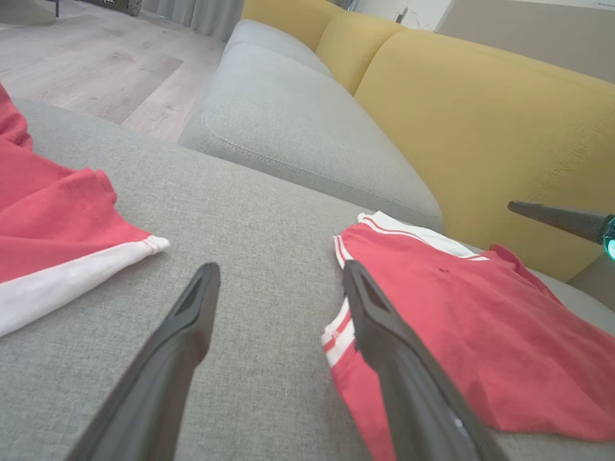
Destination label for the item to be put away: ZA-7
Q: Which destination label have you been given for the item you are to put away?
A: The destination label is ZA-7.
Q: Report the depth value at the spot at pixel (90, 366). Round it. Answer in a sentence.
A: It's 14 cm away.
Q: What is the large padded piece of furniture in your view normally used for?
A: Sitting or lounging on
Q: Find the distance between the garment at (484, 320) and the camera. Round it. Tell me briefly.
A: 26 cm, roughly.
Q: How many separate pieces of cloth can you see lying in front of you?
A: Two pieces
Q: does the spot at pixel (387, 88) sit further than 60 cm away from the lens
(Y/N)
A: Y
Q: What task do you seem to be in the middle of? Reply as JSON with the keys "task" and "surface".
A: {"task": "handling red and white cloth items", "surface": "grey sofa seat"}
